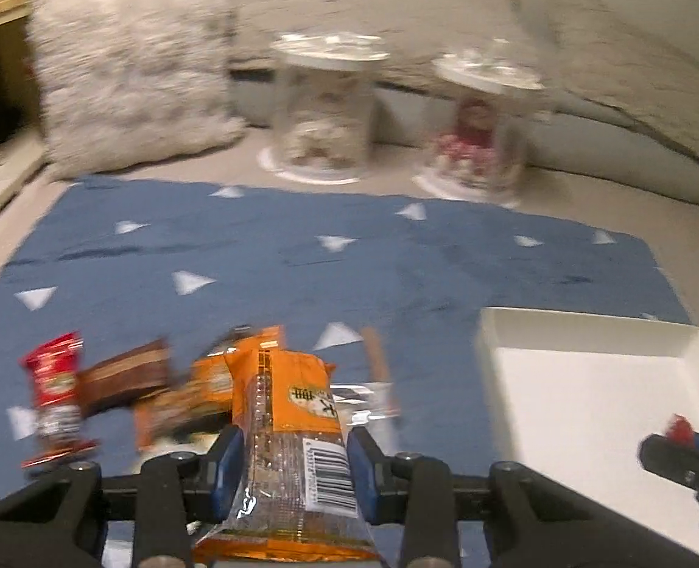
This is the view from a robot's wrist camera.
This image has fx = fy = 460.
Report the depth value at pixel [122, 391]. I need it in cm.

32.4 cm

Of pixel [443, 419] and pixel [467, 494], which lies nearer to the camera?

Pixel [467, 494]

Estimate the distance that separates pixel [443, 419] and pixel [45, 461]. I need it in cm.

33.2 cm

